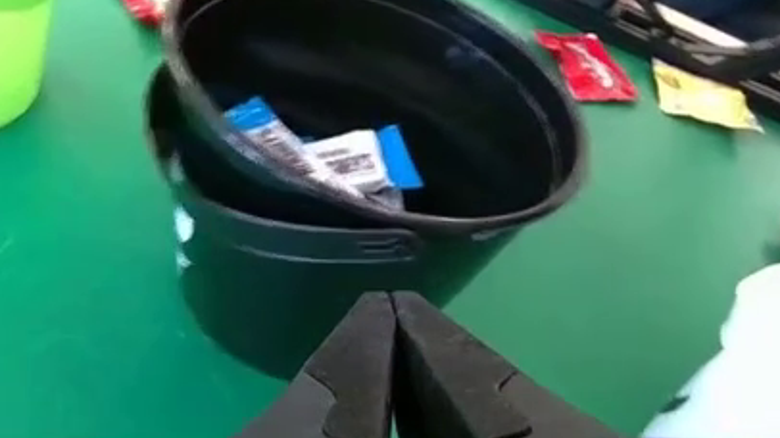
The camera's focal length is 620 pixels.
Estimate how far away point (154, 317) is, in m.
0.249
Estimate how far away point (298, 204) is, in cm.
16.0
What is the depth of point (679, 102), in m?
0.514
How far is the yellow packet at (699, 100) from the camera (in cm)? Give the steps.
Real size ≈ 9.3 cm
Opposite edges: (655, 84), (758, 121)
Size in pixels = √((758 − 655)² + (121 − 84)²) = 109 px
Depth = focal length × real size / size in pixels = 620 × 9.3 / 109 = 52.9 cm
